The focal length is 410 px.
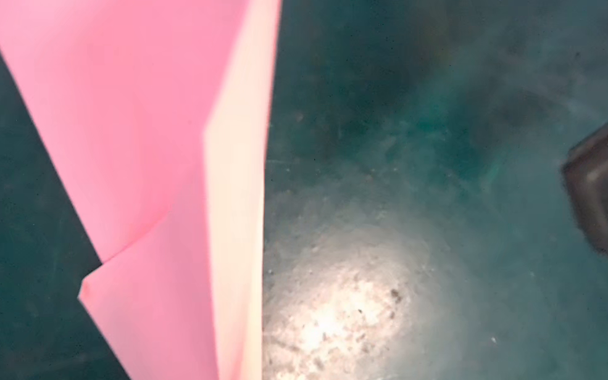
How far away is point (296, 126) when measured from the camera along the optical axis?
121 mm

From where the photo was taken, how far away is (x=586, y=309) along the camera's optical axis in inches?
5.94

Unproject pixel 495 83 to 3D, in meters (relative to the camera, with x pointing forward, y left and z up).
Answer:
(0.140, -0.057, 0.031)

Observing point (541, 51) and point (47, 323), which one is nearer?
point (47, 323)

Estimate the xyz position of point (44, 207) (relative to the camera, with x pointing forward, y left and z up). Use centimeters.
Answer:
(9.9, 6.9, -0.5)

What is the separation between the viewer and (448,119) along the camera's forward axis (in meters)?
0.14

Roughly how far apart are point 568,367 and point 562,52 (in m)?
0.09

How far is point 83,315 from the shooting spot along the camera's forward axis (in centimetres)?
10.3

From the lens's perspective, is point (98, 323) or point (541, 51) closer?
point (98, 323)

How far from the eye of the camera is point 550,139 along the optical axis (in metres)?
0.15

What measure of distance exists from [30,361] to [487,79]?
0.499 feet

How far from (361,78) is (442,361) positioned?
8.2 cm

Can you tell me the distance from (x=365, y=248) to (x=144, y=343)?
0.222 feet

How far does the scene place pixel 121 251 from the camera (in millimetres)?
106

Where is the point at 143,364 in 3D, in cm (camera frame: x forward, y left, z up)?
(10.8, 4.4, -4.5)

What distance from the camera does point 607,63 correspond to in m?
0.15

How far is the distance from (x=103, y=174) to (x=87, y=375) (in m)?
0.05

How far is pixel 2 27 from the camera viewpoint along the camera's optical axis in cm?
9.5

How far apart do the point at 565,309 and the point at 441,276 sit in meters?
0.04

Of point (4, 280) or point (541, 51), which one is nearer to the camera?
point (4, 280)

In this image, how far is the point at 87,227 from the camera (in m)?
0.10
